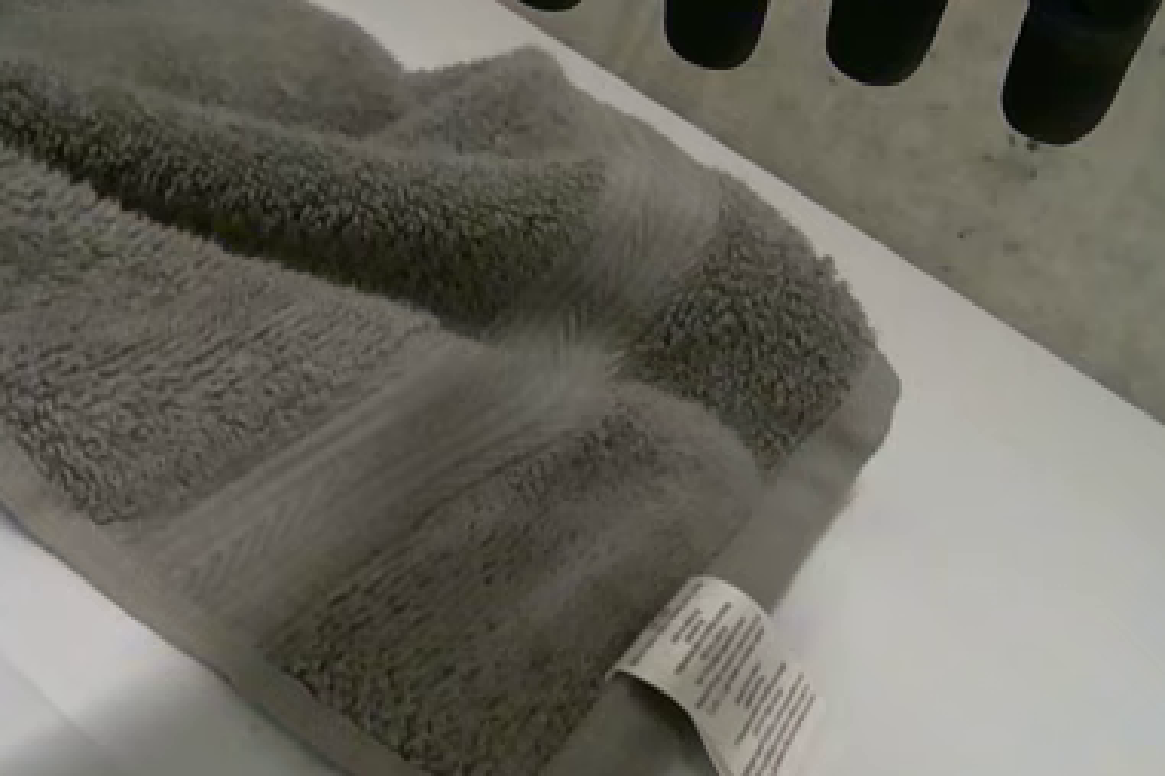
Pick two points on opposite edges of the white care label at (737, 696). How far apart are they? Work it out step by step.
Physical span ≈ 4.0 cm
Opposite edges: (664, 613), (797, 764)
Span in the image = √((797 − 664)² + (764 − 613)²) = 201 px
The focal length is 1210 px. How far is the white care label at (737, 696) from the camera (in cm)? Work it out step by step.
Depth = focal length × physical span ÷ span in the image = 1210 × 4.0 ÷ 201 = 24.1 cm
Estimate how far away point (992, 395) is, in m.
0.505
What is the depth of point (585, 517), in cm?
26.0
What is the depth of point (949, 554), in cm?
35.3
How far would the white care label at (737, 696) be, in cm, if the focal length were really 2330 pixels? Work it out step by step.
Depth = focal length × physical span ÷ span in the image = 2330 × 4.0 ÷ 201 = 46.4 cm
